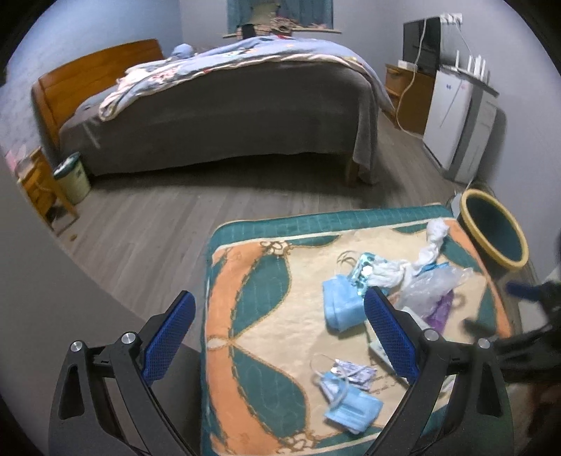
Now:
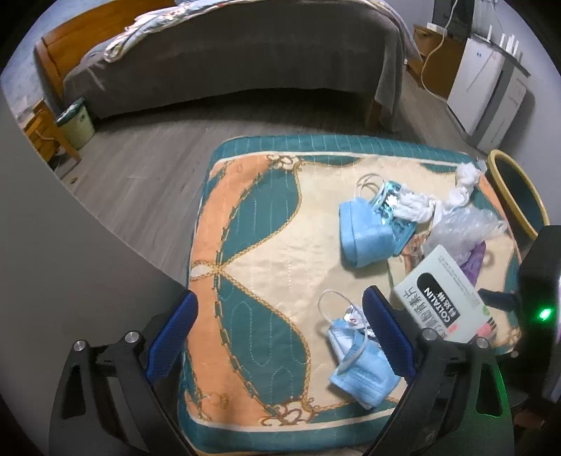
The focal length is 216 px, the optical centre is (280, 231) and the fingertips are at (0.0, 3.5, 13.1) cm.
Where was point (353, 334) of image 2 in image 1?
[338, 382]
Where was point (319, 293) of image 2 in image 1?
[311, 354]
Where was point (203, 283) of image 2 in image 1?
[220, 353]
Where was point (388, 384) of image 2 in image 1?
[369, 415]
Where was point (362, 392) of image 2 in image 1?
[351, 422]
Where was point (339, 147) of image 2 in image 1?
[321, 227]
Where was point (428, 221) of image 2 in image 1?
[399, 283]
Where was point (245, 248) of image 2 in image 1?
[250, 325]
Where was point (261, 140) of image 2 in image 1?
[254, 226]
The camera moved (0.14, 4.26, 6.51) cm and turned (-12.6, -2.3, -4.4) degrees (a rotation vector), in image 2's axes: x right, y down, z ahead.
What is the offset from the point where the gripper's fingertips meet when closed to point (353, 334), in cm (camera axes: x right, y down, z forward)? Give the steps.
Same point in image 1: (338, 382)
Lens distortion: too large to triangulate
Depth by eye: about 16.2 cm
Right of the camera: about 6.2 cm
Down from the camera: about 8.8 cm
Offset = (right, down, depth) - fingertips = (6.2, 8.8, 16.2) - (0.0, 3.5, 13.1) = (6.2, 5.3, 3.1) cm
Would the fingertips close on that exact spot? no
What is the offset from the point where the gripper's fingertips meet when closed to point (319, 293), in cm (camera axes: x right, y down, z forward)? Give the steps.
Same point in image 1: (311, 354)
Lens distortion: too large to triangulate
Depth by eye: about 20.5 cm
Right of the camera: about 3.9 cm
Down from the camera: about 6.0 cm
Offset = (right, down, depth) - fingertips = (3.9, 6.0, 20.5) - (0.0, 3.5, 13.1) = (3.9, 2.5, 7.4) cm
Would the fingertips close on that exact spot? no
